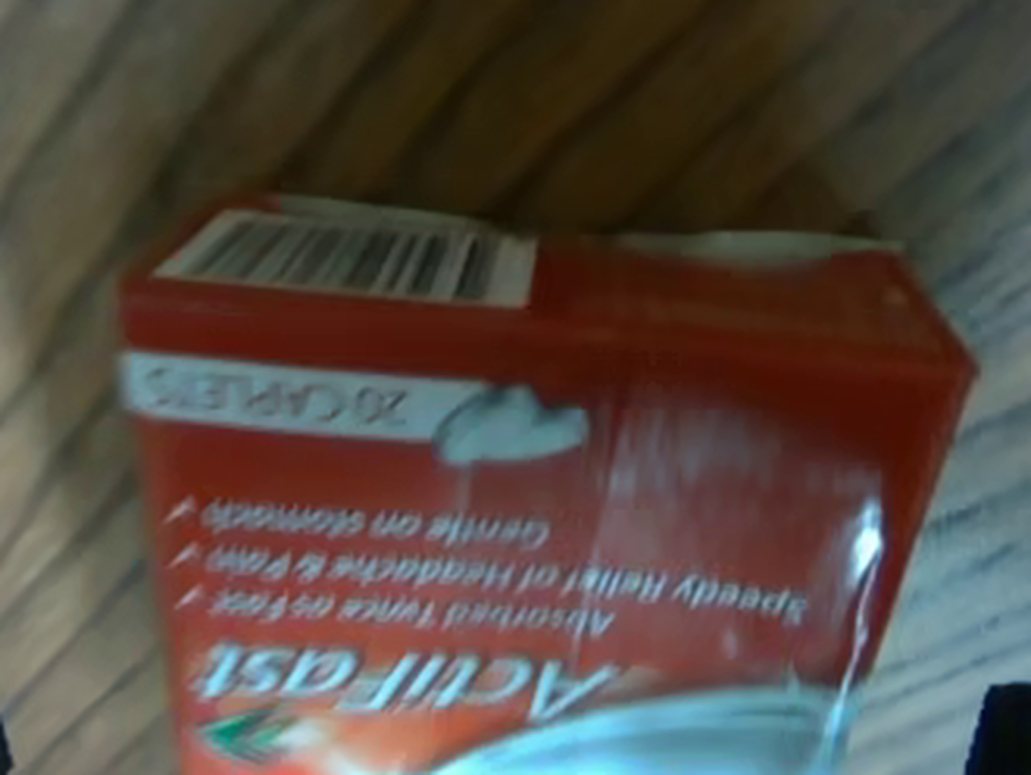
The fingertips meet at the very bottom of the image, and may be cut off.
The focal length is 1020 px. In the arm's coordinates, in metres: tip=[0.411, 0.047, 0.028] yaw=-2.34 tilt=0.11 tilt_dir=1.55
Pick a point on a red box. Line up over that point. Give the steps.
Red box: at (538, 464)
Spot straight below the gripper: (473, 704)
Error right in the image: about 0.005 m
Error up in the image: about 0.027 m
Image right, in the arm's axes = (cos(yaw), sin(yaw)) = (cos(-2.34), sin(-2.34)) = (-0.696, -0.718)
Image up, in the arm's axes = (-sin(yaw), cos(yaw)) = (0.718, -0.696)
Move = error right * image right + error up * image up = 0.005 * (-0.696, -0.718) + 0.027 * (0.718, -0.696) = (0.016, -0.022) m
Goal = tip + move = (0.411, 0.047) + (0.016, -0.022) = (0.427, 0.025) m
Length of the move = sqrt(0.016^2 + (-0.022)^2) = 0.027 m
Lined up already (within 0.02 m)? 0.027 >= 0.02, so no
